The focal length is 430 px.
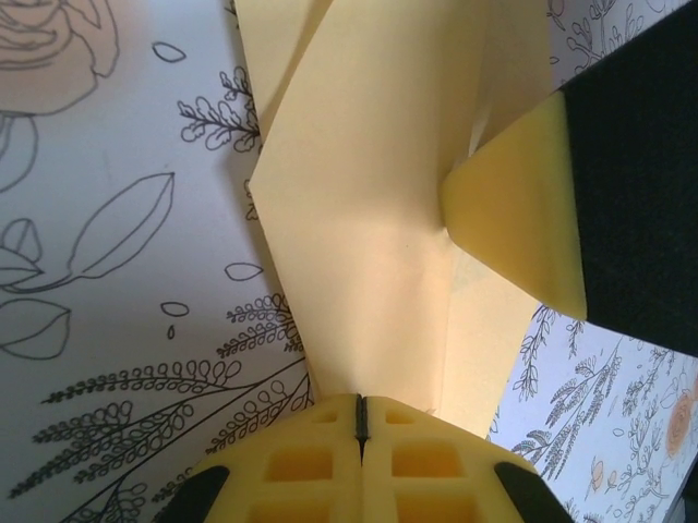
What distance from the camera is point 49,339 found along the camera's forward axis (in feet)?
0.199

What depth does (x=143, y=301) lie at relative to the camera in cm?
6.7

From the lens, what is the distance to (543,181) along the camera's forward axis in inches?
2.47

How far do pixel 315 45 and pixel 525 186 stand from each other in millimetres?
45

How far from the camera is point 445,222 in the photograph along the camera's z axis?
98mm

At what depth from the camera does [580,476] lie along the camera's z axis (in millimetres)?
176

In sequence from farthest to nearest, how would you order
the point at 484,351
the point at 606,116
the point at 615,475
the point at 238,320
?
the point at 615,475 → the point at 484,351 → the point at 238,320 → the point at 606,116

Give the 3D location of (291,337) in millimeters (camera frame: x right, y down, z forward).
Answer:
(-12, 15, 85)

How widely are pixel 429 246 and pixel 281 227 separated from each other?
0.116 feet

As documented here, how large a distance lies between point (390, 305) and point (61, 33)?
0.237 feet

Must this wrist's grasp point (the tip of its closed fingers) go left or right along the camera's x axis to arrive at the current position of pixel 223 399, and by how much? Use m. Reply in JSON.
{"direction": "left", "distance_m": 0.026}

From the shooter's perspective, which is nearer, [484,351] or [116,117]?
[116,117]

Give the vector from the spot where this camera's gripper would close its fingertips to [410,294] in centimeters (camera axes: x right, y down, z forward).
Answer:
(1.1, -2.7, 0.2)

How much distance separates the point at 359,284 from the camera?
0.088 metres

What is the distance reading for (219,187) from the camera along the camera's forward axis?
0.238ft

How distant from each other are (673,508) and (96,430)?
1.112ft

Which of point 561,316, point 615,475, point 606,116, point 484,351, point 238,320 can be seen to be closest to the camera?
point 606,116

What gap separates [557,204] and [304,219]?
43 mm

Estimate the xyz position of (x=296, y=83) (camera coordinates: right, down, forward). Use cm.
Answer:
(-1.0, -3.2, 7.6)

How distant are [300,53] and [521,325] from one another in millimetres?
99

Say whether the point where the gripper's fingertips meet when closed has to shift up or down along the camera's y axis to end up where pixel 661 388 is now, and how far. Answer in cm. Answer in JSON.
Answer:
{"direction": "down", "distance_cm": 3.3}

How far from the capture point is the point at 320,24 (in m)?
0.077

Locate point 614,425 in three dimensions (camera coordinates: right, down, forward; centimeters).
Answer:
(11.9, 7.4, 19.1)

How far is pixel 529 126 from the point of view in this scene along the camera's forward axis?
0.209 feet

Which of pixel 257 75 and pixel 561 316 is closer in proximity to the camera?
pixel 257 75

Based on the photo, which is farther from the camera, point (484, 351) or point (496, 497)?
point (484, 351)

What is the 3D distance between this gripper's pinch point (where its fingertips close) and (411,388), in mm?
16
